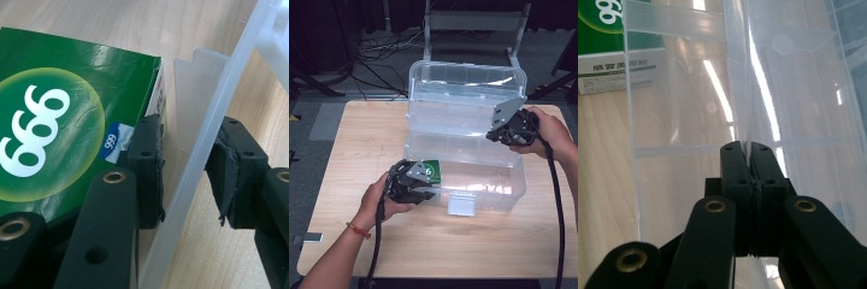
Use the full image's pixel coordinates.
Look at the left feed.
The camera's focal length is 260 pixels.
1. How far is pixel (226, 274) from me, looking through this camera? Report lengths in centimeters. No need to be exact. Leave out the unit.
15
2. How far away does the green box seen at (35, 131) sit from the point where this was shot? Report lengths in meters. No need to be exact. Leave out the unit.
0.10
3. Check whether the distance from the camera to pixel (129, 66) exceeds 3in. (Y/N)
Y
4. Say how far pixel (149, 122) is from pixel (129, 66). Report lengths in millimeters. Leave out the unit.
25
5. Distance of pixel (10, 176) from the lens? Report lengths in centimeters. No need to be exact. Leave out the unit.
10
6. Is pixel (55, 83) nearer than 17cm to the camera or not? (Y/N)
Y
